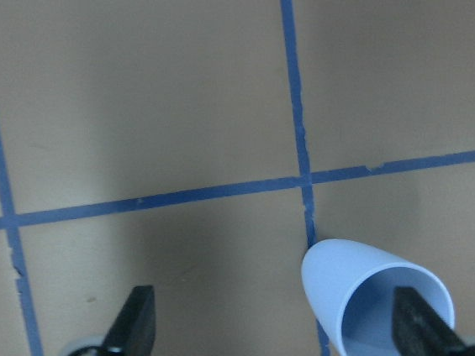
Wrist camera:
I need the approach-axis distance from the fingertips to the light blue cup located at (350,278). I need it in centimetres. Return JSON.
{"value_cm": 7.7}

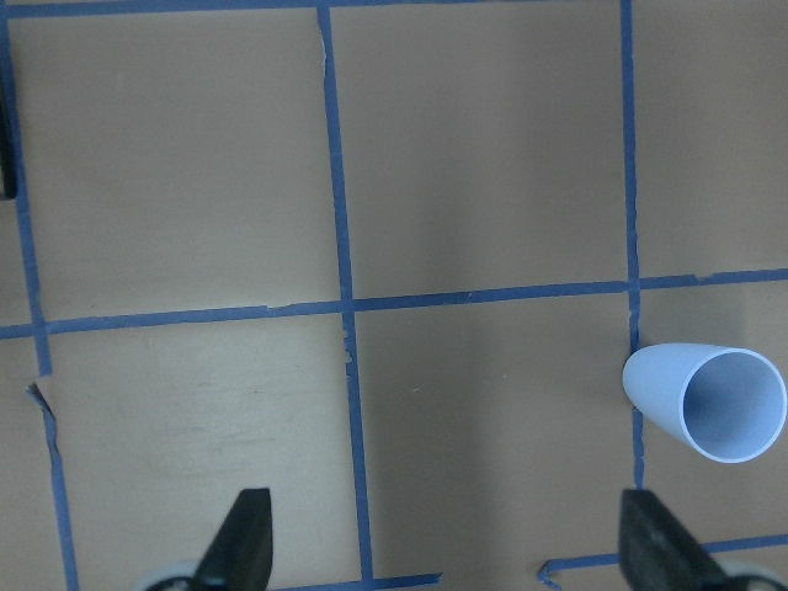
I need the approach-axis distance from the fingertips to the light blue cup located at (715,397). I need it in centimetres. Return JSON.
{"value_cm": 28.9}

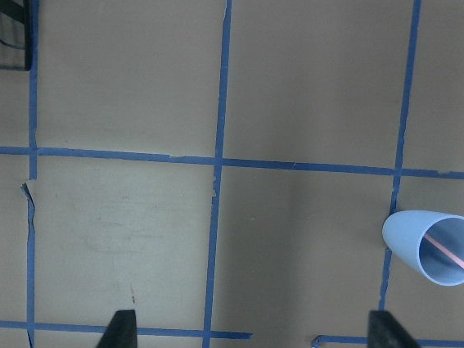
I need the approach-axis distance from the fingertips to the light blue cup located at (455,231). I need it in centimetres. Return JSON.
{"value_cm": 29.0}

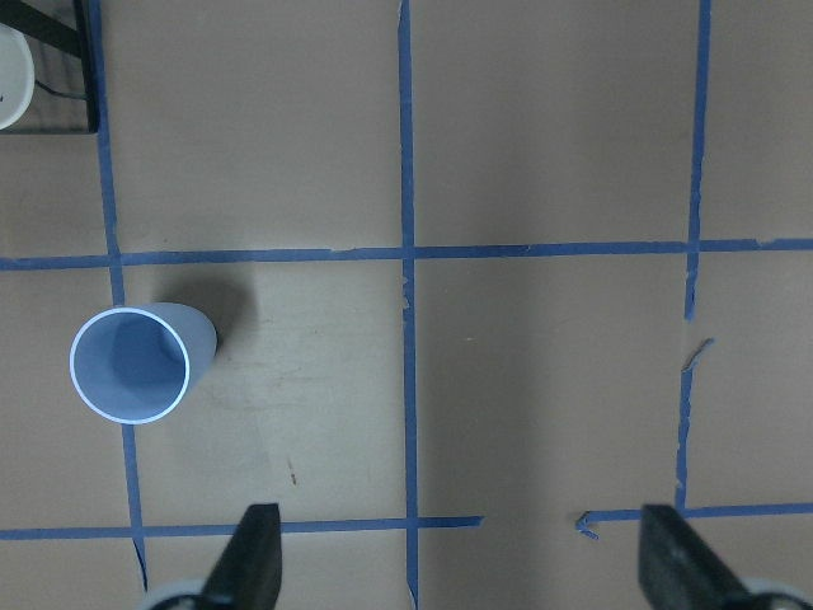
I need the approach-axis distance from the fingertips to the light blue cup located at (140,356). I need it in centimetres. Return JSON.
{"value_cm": 31.2}

